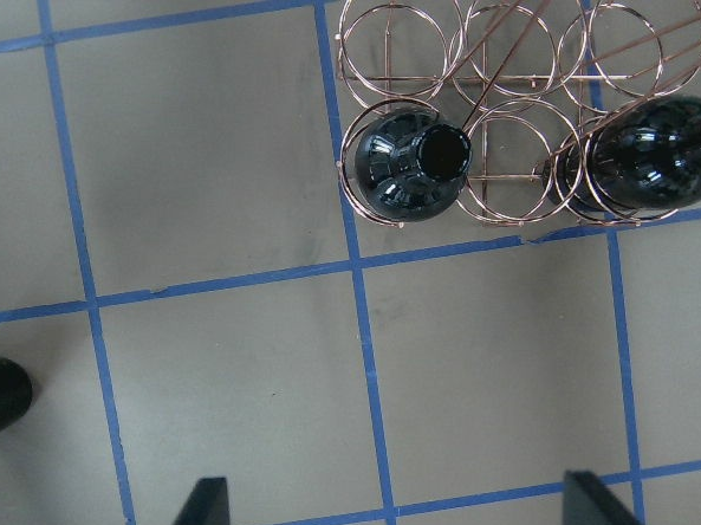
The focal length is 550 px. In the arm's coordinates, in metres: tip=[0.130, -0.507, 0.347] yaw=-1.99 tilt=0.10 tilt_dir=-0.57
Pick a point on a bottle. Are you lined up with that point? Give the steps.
Bottle: at (0, 384)
Spot straight below the gripper: (360, 340)
Error right in the image: about -0.313 m
Error up in the image: about -0.027 m
Image right, in the arm's axes = (cos(yaw), sin(yaw)) = (cos(-1.99), sin(-1.99)) = (-0.407, -0.913)
Image up, in the arm's axes = (-sin(yaw), cos(yaw)) = (0.913, -0.407)
Move = error right * image right + error up * image up = -0.313 * (-0.407, -0.913) + (-0.027) * (0.913, -0.407) = (0.103, 0.297) m
Target = tip + move = (0.130, -0.507) + (0.103, 0.297) = (0.233, -0.210) m
Distance to move = sqrt(0.103^2 + 0.297^2) = 0.314 m
Lined up (within 0.02 m)? 0.314 >= 0.02, so no
